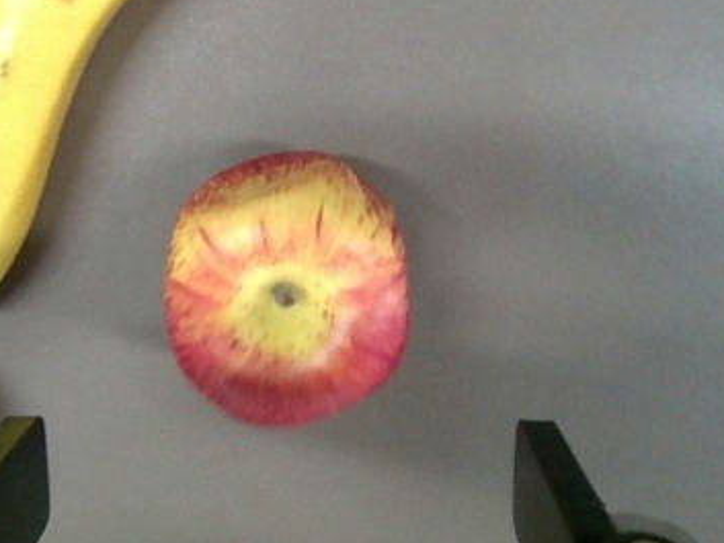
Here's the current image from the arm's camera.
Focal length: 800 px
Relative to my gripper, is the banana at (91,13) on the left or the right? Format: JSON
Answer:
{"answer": "left"}
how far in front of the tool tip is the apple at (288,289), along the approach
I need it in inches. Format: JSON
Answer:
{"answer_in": 1.5}
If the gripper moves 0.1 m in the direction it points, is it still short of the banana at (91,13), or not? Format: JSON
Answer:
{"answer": false}
